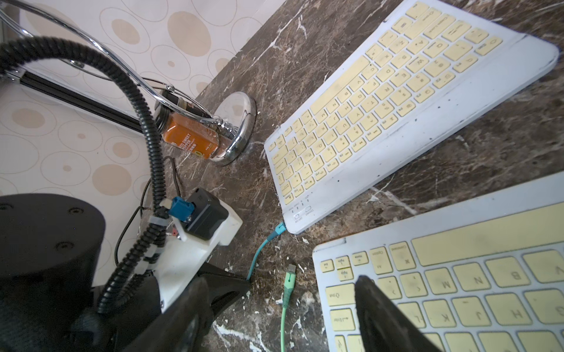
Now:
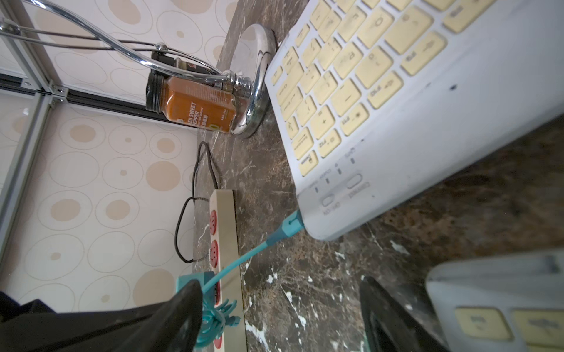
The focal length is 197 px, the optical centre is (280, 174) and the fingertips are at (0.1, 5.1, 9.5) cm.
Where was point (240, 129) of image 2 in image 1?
[217, 159]
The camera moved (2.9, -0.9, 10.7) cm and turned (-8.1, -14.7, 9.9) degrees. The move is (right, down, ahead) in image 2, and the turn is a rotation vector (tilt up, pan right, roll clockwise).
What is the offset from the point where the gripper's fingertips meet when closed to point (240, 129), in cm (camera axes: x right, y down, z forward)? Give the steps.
In image 1: (217, 159)
Lens distortion: small
Corrected for the turn = (217, 159) rotated by (8.1, 14.7, -9.9) degrees = (265, 138)
Disparity in x = 265 − 240 = 25 px
Pixels from centre = 265 − 280 = -15 px
Depth = (focal length × move right − pixels from centre × move ahead) / disparity = (197 × 2.9 − (-15) × 10.7) / 25 = (571.3 − (-160.5)) / 25 = 731.8 / 25 = 29.3 cm
Right of the camera ≈ -6.0 cm
Down from the camera ≈ -6.2 cm
From the fingertips = (right, down, depth) − fingertips = (-6.0, -6.2, 29.3) − (0.1, 5.1, 9.5) = (-6.1, -11.3, 19.8) cm
Between the fingers? no
